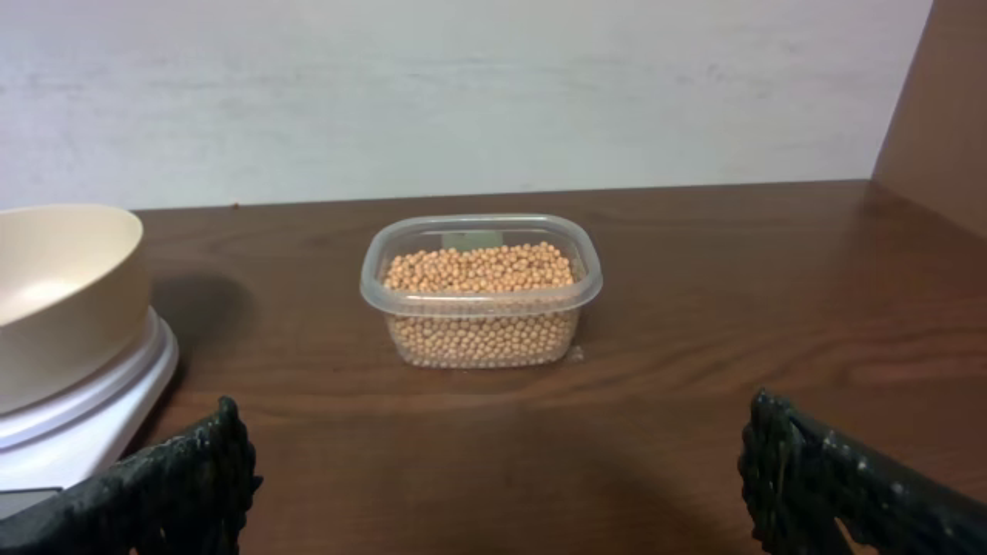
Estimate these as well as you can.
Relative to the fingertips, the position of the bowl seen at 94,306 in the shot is higher.
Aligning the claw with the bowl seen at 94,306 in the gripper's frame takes 21.3 cm to the left and 5.5 cm down.
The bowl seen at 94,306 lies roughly 27.4 cm from the fingertips.
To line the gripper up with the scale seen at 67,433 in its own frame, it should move 23.7 cm to the left and 12.5 cm down.
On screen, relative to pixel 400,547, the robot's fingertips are higher.
